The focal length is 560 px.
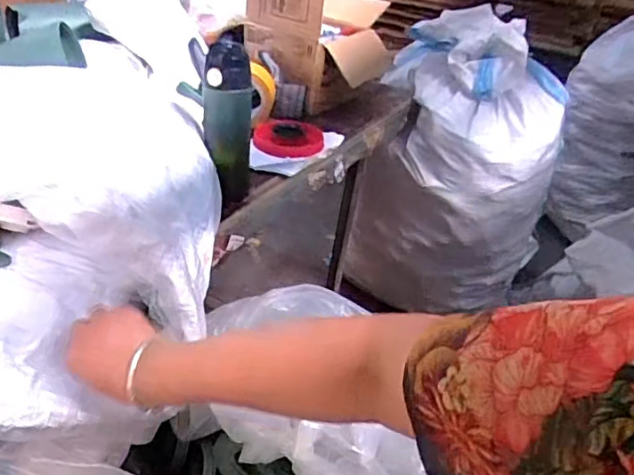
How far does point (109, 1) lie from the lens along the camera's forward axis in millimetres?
1261

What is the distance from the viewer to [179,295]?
589mm

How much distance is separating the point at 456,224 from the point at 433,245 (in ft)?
0.299

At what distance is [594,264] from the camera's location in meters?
1.388

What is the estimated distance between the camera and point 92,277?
66.4 centimetres

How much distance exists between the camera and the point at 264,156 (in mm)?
1039

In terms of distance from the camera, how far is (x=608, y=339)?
0.781 feet

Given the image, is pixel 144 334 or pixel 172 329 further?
pixel 172 329

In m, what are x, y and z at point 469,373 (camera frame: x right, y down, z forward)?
(0.081, 0.074, 0.304)

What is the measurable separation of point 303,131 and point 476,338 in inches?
32.69

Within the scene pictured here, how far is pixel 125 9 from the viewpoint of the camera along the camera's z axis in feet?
4.131

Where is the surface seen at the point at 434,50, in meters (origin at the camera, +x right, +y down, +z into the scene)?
(0.260, -0.415, 1.352)

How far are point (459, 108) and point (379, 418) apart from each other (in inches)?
39.09

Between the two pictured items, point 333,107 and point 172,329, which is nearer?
point 172,329

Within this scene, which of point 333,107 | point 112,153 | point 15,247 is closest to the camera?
point 15,247

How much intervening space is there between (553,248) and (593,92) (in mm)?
511

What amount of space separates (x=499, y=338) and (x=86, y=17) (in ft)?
3.971

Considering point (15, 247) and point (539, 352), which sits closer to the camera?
point (539, 352)

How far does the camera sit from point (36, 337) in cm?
56.5

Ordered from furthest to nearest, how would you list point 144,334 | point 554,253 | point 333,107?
point 554,253 > point 333,107 > point 144,334

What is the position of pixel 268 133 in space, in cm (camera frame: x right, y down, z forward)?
(-9.3, -18.7, 106.2)

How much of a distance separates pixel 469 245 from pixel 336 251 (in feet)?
1.213

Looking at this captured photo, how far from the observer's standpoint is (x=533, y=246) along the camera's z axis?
198.7cm
